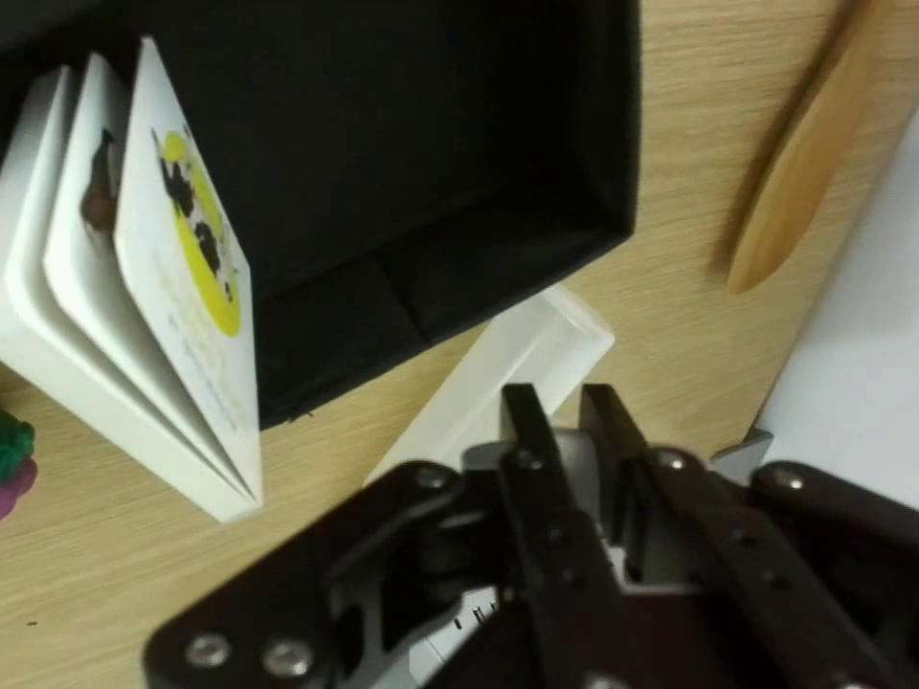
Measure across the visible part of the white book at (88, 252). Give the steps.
True size ~ 10.6 cm
Opposite edges: (25, 103), (195, 504)
Size in the image = sqrt((195 - 25)**2 + (504 - 103)**2) = 436 px
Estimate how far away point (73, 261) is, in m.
0.13
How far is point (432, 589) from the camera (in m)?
0.12
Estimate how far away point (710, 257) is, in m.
0.39
